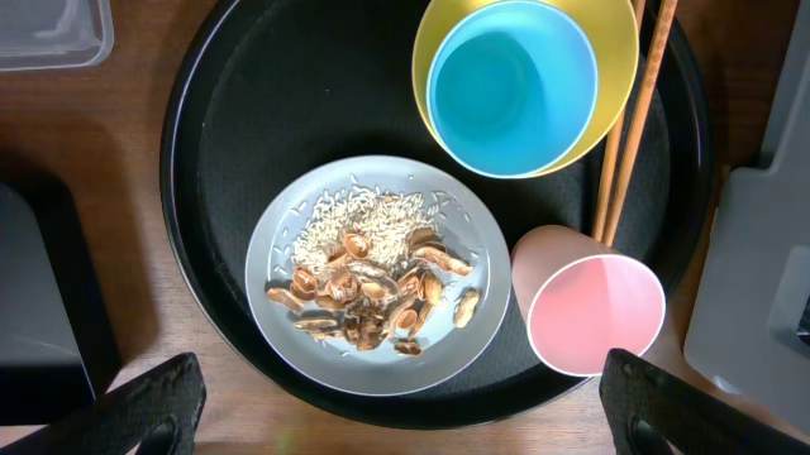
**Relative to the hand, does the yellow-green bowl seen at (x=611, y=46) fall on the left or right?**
Right

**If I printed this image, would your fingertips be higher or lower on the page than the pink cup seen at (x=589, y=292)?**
Lower

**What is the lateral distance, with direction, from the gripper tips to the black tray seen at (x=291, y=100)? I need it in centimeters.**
Left: 7.5 cm

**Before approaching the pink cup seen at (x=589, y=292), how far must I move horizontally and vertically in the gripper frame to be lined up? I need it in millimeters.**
Right: 117 mm, down: 80 mm

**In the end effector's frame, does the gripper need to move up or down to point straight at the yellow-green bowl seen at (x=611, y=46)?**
Up

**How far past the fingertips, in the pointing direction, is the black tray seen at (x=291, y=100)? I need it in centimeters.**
20.7 cm

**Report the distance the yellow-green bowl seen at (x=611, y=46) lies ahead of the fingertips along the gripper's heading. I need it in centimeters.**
17.1 cm

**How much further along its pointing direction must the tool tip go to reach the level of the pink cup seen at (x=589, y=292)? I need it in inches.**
5.7 in

